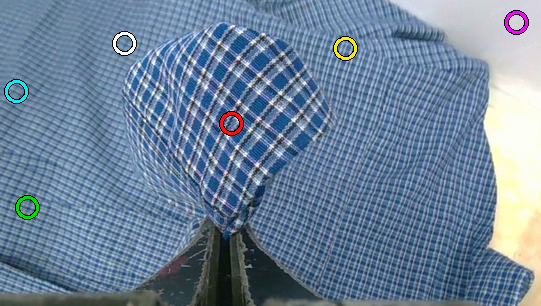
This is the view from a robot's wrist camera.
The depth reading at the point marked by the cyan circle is 38.8 centimetres.
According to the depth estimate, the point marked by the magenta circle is 32.6 centimetres from the camera.
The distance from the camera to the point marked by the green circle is 35.7 centimetres.
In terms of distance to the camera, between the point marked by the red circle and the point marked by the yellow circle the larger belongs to the point marked by the yellow circle.
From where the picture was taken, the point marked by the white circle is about 42.5 centimetres away.
